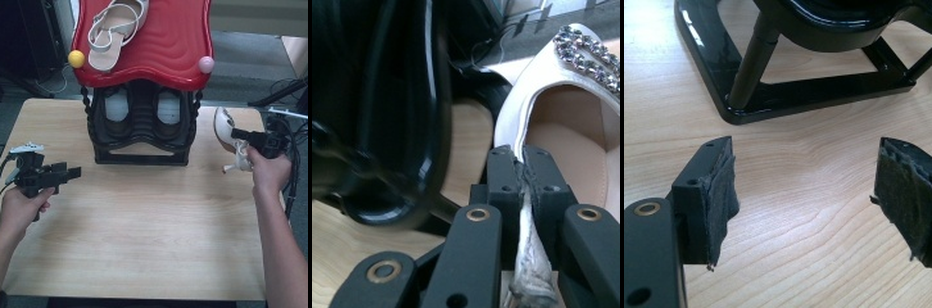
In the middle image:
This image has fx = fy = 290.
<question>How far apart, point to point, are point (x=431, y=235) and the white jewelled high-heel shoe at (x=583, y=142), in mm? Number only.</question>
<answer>206</answer>
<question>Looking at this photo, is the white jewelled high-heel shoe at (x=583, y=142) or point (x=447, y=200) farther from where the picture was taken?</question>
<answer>point (x=447, y=200)</answer>
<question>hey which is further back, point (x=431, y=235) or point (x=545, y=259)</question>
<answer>point (x=431, y=235)</answer>
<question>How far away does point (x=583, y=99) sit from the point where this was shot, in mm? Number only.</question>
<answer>168</answer>
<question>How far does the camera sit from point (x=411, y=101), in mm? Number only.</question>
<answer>219</answer>
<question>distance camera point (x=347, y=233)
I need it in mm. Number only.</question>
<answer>410</answer>
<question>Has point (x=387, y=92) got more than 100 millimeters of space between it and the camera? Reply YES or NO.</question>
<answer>YES</answer>
